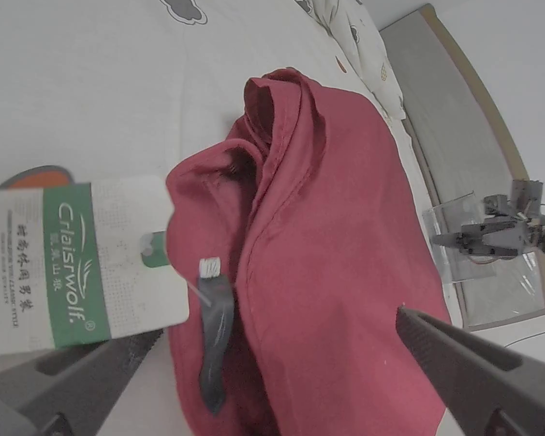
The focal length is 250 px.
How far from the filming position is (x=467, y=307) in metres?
0.804

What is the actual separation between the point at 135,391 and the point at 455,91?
4.151ft

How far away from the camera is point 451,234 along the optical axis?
0.360m

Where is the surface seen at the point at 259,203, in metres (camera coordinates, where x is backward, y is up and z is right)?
(-0.105, 0.006, -0.005)

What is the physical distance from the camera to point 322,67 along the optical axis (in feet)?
1.135

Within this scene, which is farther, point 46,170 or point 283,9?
point 283,9

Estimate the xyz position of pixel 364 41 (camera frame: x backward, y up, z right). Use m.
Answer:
(-0.492, 0.416, 0.223)

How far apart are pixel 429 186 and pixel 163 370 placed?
1087mm

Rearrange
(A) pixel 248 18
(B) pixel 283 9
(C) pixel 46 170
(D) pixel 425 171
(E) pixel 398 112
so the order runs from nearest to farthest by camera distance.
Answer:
1. (C) pixel 46 170
2. (A) pixel 248 18
3. (B) pixel 283 9
4. (E) pixel 398 112
5. (D) pixel 425 171

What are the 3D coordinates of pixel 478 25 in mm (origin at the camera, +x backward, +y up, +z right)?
(-825, 954, 1067)

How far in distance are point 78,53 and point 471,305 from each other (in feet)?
3.905

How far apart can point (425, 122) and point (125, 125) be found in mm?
1154

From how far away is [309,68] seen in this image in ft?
0.980

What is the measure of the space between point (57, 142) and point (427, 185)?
111.0 centimetres

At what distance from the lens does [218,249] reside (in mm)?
101

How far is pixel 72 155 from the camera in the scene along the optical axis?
8.1 centimetres

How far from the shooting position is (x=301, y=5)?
0.397 metres

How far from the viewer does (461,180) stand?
831 millimetres

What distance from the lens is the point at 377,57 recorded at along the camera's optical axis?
52.3 centimetres

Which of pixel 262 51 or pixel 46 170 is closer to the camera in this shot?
pixel 46 170

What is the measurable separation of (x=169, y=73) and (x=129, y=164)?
6.7cm

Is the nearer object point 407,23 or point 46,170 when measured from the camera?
point 46,170

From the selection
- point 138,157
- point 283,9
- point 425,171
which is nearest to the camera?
point 138,157
